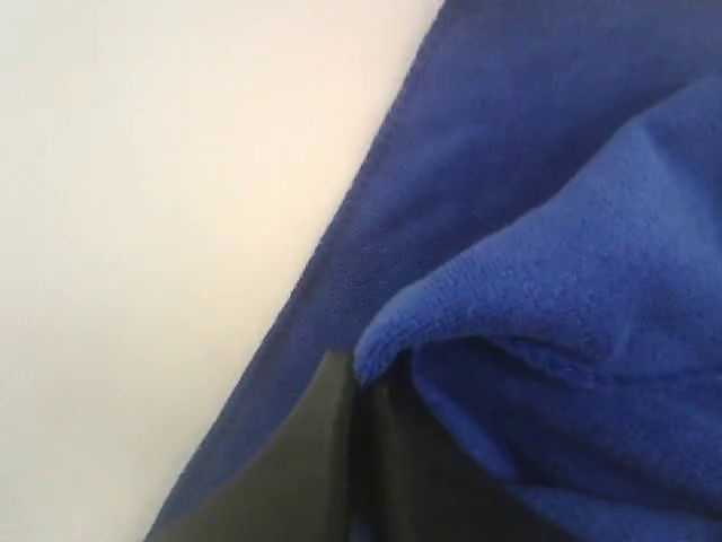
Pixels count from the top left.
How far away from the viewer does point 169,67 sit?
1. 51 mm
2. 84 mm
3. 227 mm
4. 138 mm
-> 3
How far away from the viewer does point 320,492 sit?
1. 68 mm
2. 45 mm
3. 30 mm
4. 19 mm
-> 1
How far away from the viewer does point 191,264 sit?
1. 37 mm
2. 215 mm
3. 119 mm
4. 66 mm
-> 2
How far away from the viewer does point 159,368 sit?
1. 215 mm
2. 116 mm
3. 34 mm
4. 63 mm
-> 1
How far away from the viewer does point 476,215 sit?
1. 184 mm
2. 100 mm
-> 1
